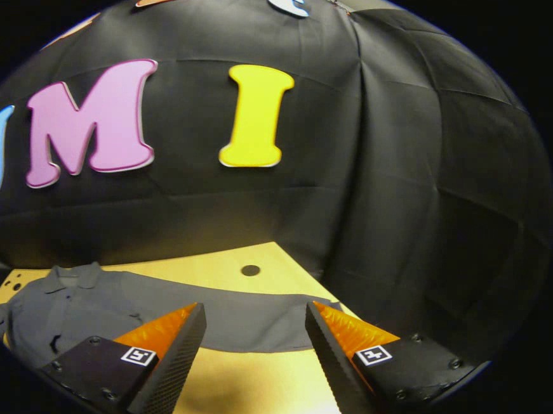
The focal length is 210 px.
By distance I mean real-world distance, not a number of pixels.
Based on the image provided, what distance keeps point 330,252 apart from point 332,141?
1.438 ft

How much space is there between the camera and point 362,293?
61.9 cm

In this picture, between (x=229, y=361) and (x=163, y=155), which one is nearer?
(x=229, y=361)

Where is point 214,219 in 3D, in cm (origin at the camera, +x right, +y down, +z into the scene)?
(-16.2, 3.5, 51.9)

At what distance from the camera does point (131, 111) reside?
282mm

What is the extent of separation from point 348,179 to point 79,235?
817 millimetres

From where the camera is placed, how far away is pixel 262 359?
21.7 centimetres

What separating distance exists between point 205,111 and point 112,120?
19.6 centimetres

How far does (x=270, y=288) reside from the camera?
38.8cm

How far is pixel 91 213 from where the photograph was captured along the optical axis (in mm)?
334

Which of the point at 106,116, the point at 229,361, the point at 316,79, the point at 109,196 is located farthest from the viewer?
the point at 316,79

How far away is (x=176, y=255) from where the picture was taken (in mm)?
523

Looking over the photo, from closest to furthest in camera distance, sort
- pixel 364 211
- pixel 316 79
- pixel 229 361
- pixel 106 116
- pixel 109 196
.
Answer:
pixel 229 361 → pixel 106 116 → pixel 109 196 → pixel 316 79 → pixel 364 211

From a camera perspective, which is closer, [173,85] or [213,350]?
[213,350]

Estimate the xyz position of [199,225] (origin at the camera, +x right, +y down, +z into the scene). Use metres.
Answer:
(-0.203, 0.054, 0.506)

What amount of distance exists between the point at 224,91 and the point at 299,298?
0.504 metres

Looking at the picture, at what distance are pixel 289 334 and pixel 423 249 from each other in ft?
1.640

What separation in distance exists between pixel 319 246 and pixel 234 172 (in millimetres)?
428

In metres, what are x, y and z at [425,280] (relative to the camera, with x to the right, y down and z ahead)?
(0.482, 0.250, 0.482)

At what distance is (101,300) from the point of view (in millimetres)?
261

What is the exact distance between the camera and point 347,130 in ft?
1.887

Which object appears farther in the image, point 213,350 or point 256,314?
point 256,314

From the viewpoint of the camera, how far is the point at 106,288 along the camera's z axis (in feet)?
0.989
